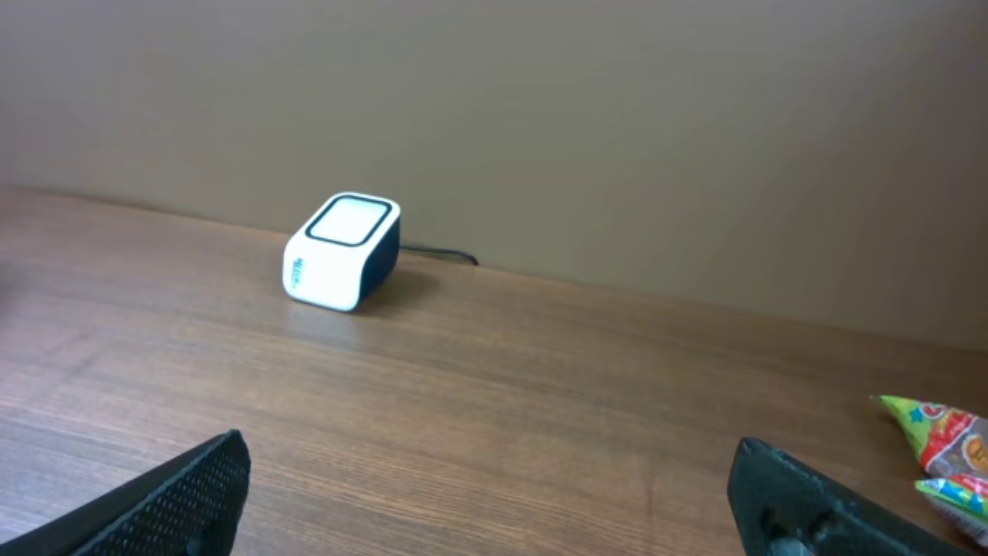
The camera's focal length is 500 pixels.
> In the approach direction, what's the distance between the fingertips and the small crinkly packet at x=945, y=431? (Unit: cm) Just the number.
21.7
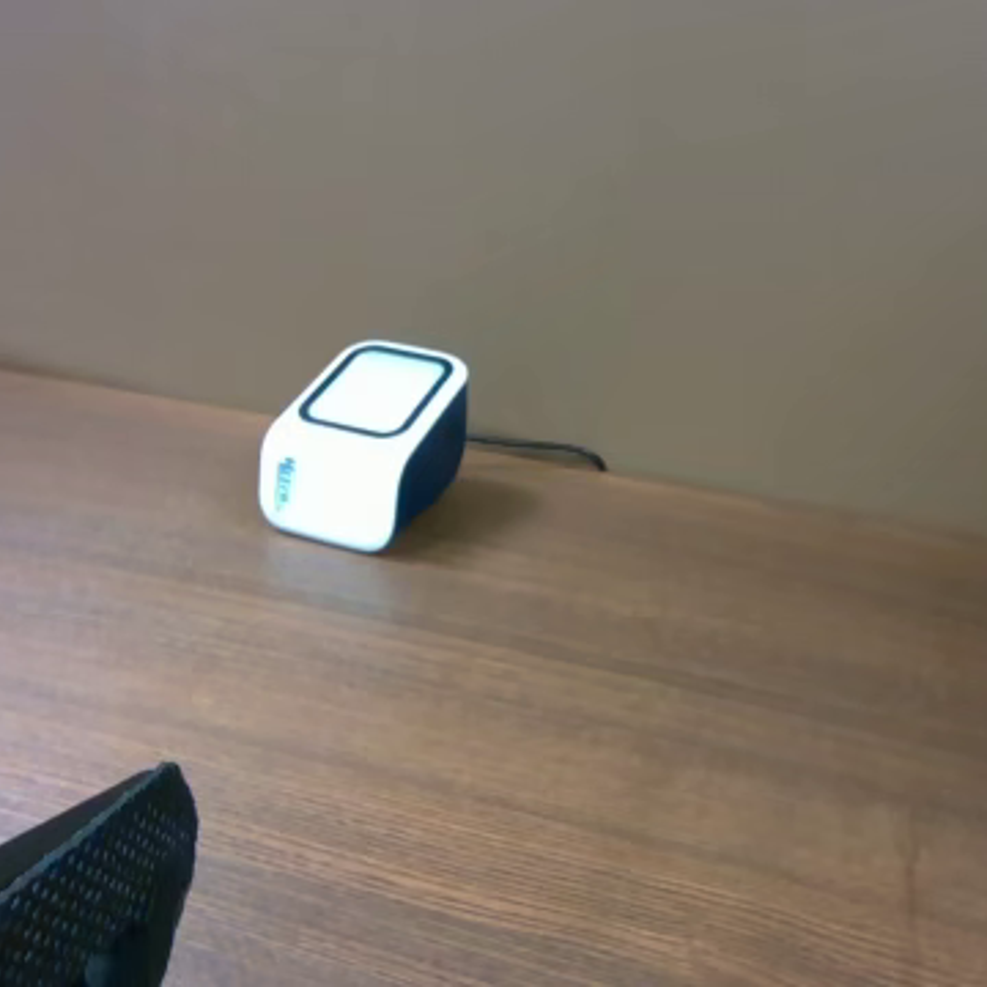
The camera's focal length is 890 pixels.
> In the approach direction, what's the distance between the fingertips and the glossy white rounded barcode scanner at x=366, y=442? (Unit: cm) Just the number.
39.1
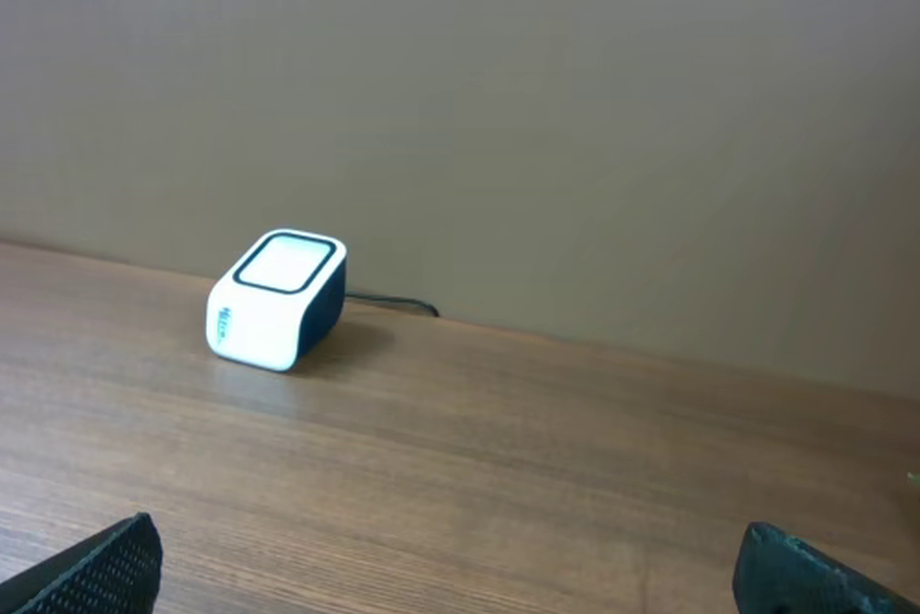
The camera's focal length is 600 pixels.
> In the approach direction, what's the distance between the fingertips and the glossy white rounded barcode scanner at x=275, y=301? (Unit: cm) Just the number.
38.9
